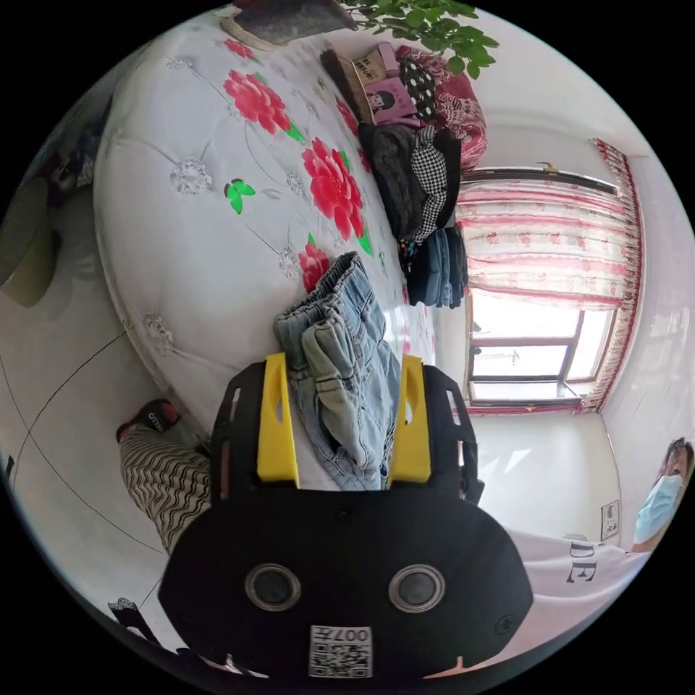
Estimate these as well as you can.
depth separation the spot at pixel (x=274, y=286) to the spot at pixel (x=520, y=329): 192.4 centimetres
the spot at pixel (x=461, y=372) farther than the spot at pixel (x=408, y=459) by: 247.9 centimetres
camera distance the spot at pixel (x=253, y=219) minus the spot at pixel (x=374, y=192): -35.6 centimetres
